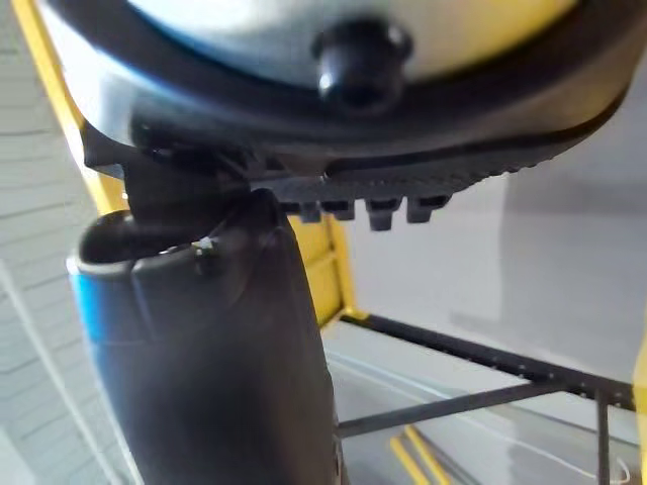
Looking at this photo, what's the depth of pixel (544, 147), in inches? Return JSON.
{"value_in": 2.7}

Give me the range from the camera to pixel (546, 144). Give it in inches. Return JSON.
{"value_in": 2.7}

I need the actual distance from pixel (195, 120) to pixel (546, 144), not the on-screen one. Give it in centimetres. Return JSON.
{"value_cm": 7.3}

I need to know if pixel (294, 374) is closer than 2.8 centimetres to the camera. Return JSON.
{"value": false}

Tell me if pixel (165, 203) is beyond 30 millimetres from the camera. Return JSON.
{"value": true}

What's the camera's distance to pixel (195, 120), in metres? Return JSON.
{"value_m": 0.054}

